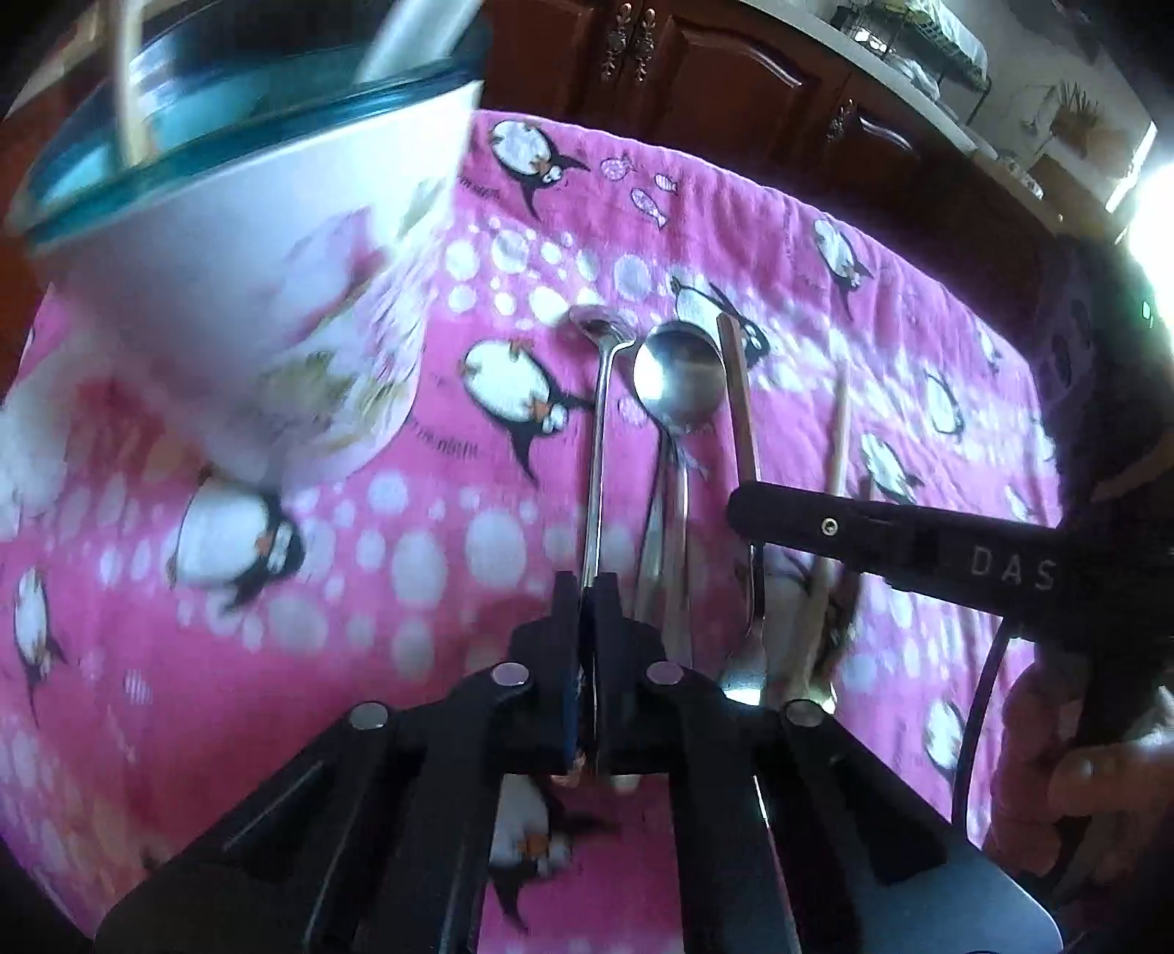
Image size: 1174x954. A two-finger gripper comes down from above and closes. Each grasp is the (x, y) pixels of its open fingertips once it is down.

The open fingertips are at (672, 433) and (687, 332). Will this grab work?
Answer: No

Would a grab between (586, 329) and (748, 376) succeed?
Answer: Yes

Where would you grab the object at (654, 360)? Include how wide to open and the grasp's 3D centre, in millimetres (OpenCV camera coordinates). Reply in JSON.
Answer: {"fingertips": [[616, 338], [744, 416]], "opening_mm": 62, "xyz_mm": [41, -43, 180]}

